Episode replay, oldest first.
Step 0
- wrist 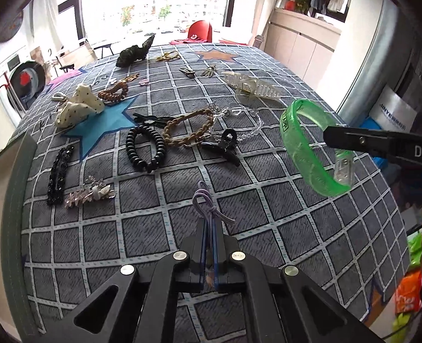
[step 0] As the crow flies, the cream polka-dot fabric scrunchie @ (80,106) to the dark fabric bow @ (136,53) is 24.2 cm.
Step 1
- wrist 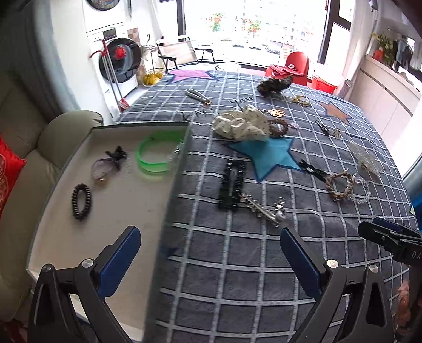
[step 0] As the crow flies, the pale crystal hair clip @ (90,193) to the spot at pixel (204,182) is 10.5 cm.
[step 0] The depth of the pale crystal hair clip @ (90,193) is 12.1 cm.
